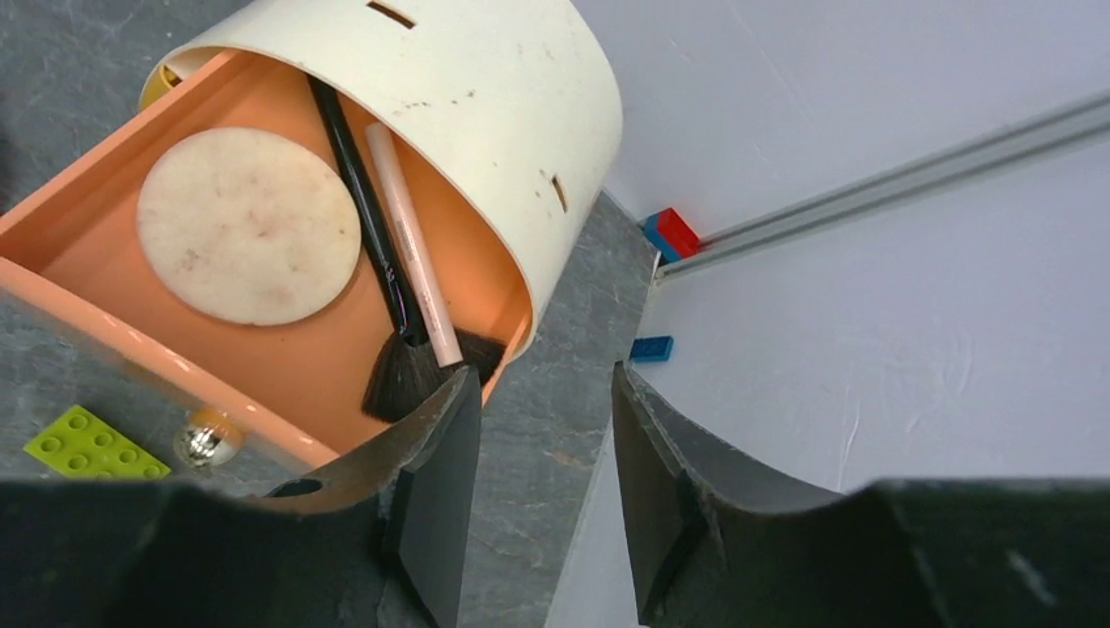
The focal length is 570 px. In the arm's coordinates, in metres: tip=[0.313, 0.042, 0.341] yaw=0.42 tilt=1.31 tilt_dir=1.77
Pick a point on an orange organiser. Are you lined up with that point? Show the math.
Orange organiser: at (487, 84)
Spot straight below the gripper: (252, 462)
Offset right in the picture ≈ 0.020 m
Offset up in the picture ≈ 0.158 m
Picture right, in the arm's axes = (cos(yaw), sin(yaw)) = (cos(0.42), sin(0.42)) = (0.913, 0.408)
Picture up, in the arm's axes = (-sin(yaw), cos(yaw)) = (-0.408, 0.913)
Move = offset right × picture right + offset up × picture up = 0.020 × (0.913, 0.408) + 0.158 × (-0.408, 0.913) = (-0.046, 0.152) m
Target = tip + move = (0.313, 0.042) + (-0.046, 0.152) = (0.267, 0.194) m
Length of the move = √((-0.046)² + 0.152²) = 0.159 m
Lined up (within 0.02 m)? 0.159 ≥ 0.02, so no
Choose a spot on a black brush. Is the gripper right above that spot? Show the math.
Black brush: at (406, 376)
Spot straight below the gripper: (252, 462)
Offset right in the picture ≈ 0.025 m
Offset up in the picture ≈ 0.031 m
Picture right, in the arm's axes = (cos(yaw), sin(yaw)) = (cos(0.42), sin(0.42)) = (0.913, 0.408)
Picture up, in the arm's axes = (-sin(yaw), cos(yaw)) = (-0.408, 0.913)
Move = offset right × picture right + offset up × picture up = 0.025 × (0.913, 0.408) + 0.031 × (-0.408, 0.913) = (0.010, 0.039) m
Target = tip + move = (0.313, 0.042) + (0.010, 0.039) = (0.323, 0.081) m
Length of the move = √(0.010² + 0.039²) = 0.040 m
Lined up (within 0.02 m)? 0.040 ≥ 0.02, so no
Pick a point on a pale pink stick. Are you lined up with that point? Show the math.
Pale pink stick: at (386, 164)
Spot straight below the gripper: (252, 462)
Offset right in the picture ≈ -0.002 m
Offset up in the picture ≈ 0.136 m
Picture right, in the arm's axes = (cos(yaw), sin(yaw)) = (cos(0.42), sin(0.42)) = (0.913, 0.408)
Picture up, in the arm's axes = (-sin(yaw), cos(yaw)) = (-0.408, 0.913)
Move = offset right × picture right + offset up × picture up = -0.002 × (0.913, 0.408) + 0.136 × (-0.408, 0.913) = (-0.057, 0.123) m
Target = tip + move = (0.313, 0.042) + (-0.057, 0.123) = (0.256, 0.165) m
Length of the move = √((-0.057)² + 0.123²) = 0.136 m
Lined up (within 0.02 m)? 0.136 ≥ 0.02, so no
